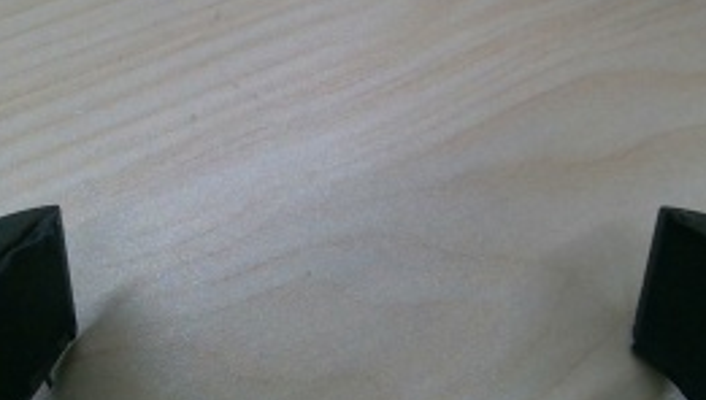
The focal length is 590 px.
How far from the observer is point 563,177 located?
0.377 ft

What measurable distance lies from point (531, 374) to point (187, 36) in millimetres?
96

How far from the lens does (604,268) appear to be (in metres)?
0.107

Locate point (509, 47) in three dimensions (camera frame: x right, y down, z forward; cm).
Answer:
(3.3, -3.3, 12.9)

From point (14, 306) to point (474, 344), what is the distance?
7.0 centimetres

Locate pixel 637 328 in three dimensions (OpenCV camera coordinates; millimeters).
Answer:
(46, 21, 100)

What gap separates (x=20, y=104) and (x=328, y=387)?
0.282 feet

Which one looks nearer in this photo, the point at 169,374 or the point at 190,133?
the point at 169,374

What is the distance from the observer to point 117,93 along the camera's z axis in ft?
0.392

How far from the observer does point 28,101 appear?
11.8 cm

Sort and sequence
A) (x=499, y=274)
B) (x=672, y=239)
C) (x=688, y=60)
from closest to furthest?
(x=672, y=239) → (x=499, y=274) → (x=688, y=60)

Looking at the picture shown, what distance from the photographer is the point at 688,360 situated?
0.080 metres

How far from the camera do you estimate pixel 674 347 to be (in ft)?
0.270

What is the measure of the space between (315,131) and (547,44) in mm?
54

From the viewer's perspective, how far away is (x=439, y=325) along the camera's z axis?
0.101m

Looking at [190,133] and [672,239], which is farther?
[190,133]

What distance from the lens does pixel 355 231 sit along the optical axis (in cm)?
10.8

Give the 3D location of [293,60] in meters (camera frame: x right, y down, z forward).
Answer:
(-0.013, -0.030, 0.125)

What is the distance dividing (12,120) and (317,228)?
6.8 centimetres

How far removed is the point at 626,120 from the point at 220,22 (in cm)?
8.7

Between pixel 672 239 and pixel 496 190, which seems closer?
pixel 672 239

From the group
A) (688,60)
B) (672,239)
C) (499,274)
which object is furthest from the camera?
(688,60)

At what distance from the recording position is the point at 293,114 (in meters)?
0.119
